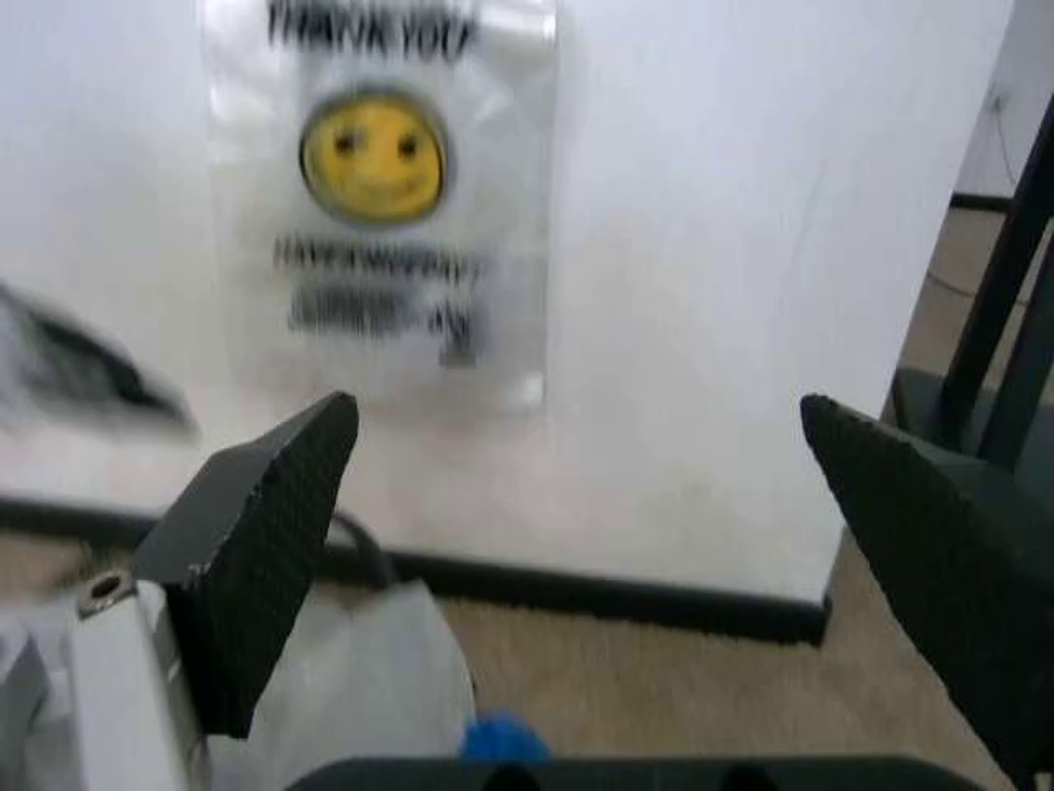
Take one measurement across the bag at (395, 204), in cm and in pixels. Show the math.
Actual size ~ 30.9 cm
Edge pixels: (216, 204), (547, 204)
Size in the image = 547 - 216 = 331 px
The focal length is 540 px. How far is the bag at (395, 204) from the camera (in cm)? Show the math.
Depth = focal length * actual size / size in the image = 540 * 30.9 / 331 = 50.4 cm
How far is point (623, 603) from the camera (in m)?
0.651
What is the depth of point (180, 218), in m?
0.537
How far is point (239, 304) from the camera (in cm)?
53.1
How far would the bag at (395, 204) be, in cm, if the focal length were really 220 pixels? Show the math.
Depth = focal length * actual size / size in the image = 220 * 30.9 / 331 = 20.5 cm
